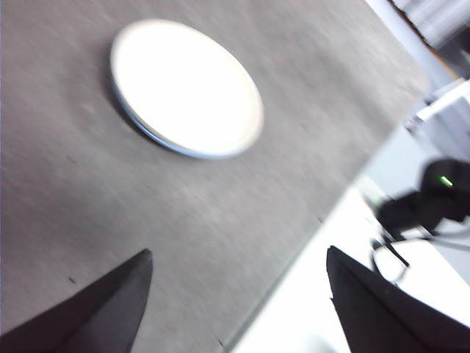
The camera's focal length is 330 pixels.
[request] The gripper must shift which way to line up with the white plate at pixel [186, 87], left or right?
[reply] Left.
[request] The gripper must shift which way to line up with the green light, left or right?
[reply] Right.
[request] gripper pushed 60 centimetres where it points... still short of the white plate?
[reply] Nope.
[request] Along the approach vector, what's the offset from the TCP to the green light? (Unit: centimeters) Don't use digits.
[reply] Twenty-nine centimetres.
